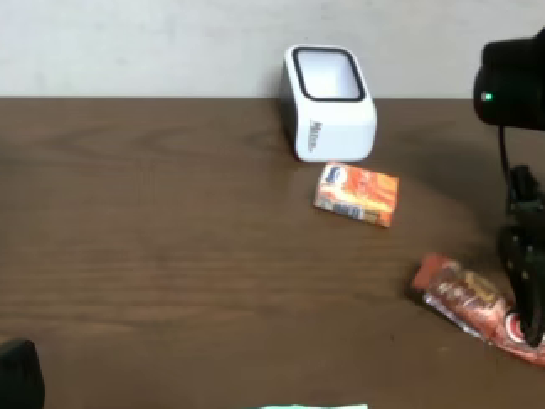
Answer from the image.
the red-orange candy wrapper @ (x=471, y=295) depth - 41 cm
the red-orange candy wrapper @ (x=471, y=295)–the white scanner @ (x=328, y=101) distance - 25 cm
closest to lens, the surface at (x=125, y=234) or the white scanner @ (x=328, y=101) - the surface at (x=125, y=234)
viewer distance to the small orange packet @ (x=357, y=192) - 51 cm
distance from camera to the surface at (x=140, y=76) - 64 cm
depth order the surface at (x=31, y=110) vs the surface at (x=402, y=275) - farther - the surface at (x=31, y=110)
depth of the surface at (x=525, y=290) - 38 cm
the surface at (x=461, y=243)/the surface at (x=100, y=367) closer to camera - the surface at (x=100, y=367)
